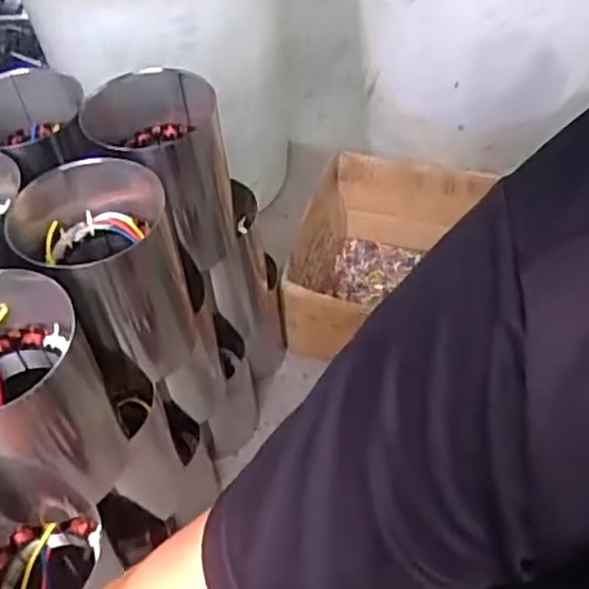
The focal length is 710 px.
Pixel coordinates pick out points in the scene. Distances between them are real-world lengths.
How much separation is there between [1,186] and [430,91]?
1.791 ft

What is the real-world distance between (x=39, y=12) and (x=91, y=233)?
0.463m

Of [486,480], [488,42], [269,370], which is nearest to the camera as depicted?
[486,480]

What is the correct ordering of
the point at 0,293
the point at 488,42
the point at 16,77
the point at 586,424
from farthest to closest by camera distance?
the point at 488,42
the point at 16,77
the point at 0,293
the point at 586,424

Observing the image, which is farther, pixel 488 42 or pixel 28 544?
pixel 488 42

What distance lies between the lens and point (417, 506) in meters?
0.274

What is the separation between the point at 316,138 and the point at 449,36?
50.6 centimetres

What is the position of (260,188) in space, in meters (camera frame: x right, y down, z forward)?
(-0.057, -0.174, 1.172)

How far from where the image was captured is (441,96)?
92.5cm

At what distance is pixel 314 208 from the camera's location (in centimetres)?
103.7

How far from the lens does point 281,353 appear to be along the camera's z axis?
1002mm

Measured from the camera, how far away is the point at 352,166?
1055 mm

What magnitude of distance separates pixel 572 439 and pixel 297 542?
0.145 metres

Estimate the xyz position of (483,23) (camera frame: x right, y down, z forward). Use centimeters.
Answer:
(23.4, -33.5, 88.7)

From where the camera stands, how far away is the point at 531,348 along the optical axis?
8.70 inches

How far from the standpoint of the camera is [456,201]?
3.400 feet

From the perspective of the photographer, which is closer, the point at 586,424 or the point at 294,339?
the point at 586,424

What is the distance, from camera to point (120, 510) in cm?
67.9

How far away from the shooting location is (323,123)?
4.560 ft

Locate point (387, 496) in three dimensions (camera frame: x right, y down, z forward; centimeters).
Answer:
(3.6, 7.9, 28.0)

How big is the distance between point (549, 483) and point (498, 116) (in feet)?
2.663

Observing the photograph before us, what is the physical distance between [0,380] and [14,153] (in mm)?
198

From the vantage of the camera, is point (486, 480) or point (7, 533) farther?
point (7, 533)
